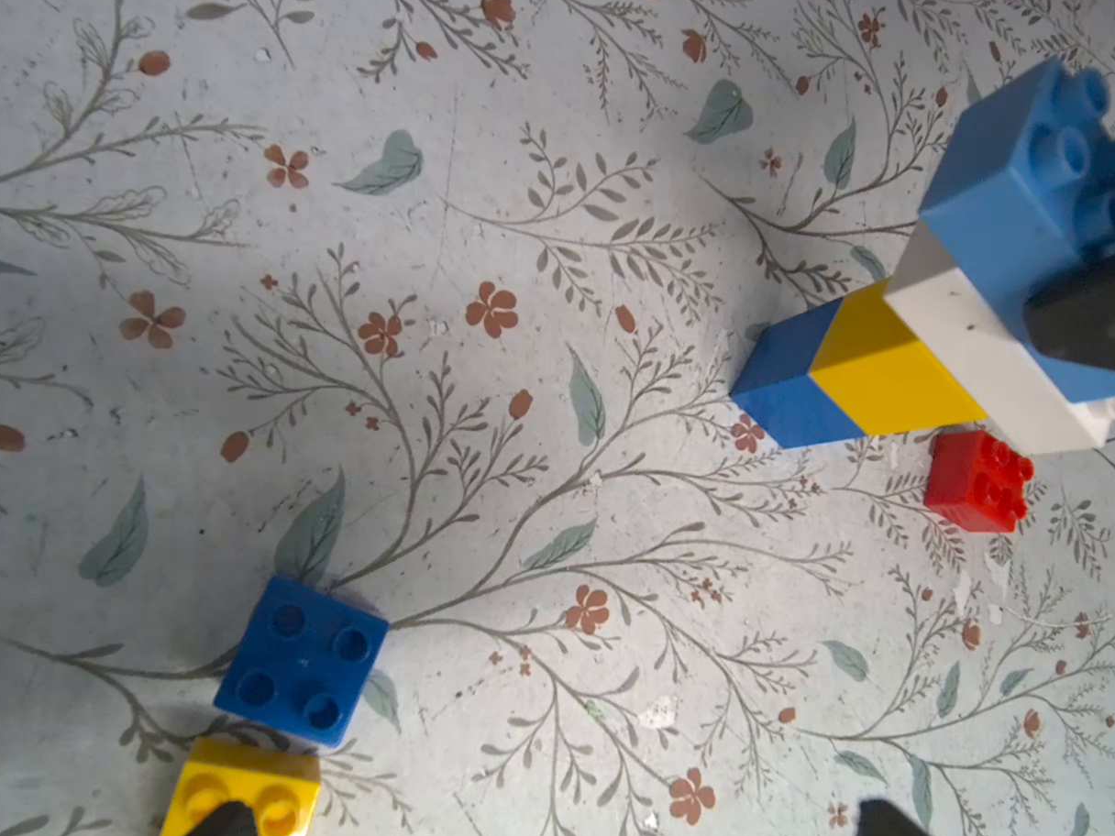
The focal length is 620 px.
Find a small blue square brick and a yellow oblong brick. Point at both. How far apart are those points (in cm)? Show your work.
Small blue square brick: at (302, 659), depth ≈ 15.3 cm
Yellow oblong brick: at (273, 775), depth ≈ 15.0 cm
Offset in the image plane ≈ 2.7 cm
Depth offset = 15.3 - 15.0 = 0.3 cm
Straight-line distance = √(offset in the image plane² + depth offset²) = √(2.7² + 0.3²) = 2.7 cm
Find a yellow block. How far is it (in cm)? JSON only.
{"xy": [895, 364], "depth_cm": 16.8}
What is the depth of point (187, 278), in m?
0.16
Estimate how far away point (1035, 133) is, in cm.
10.4
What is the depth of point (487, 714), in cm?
18.9
